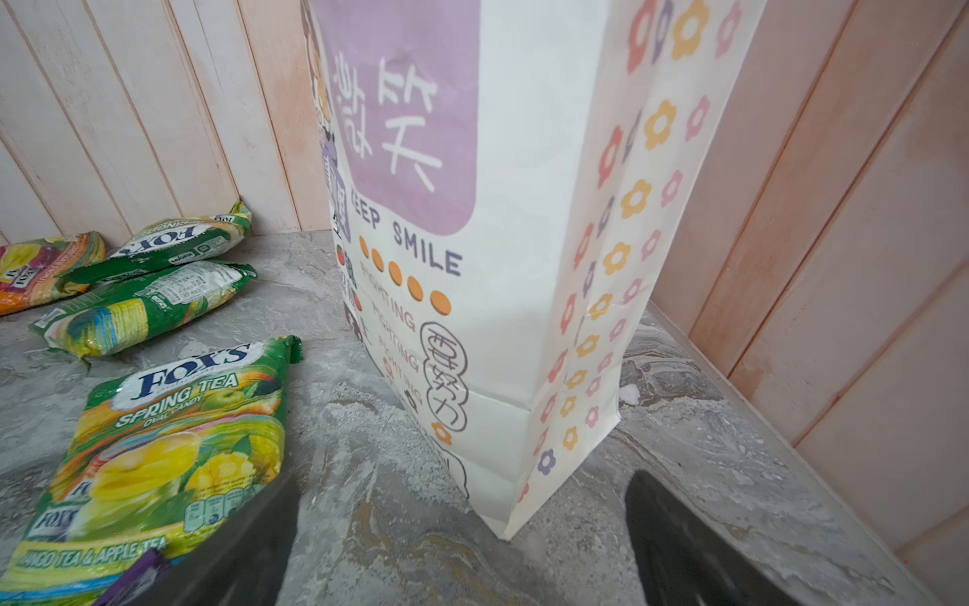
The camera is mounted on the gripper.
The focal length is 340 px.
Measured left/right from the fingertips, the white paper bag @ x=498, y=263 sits 0.5 inches to the right.
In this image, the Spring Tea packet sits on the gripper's left.
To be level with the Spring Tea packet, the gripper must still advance 2.9 inches.
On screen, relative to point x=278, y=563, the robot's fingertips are higher.
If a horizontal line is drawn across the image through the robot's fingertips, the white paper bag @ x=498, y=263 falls above it.
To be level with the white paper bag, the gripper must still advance 1.4 inches.
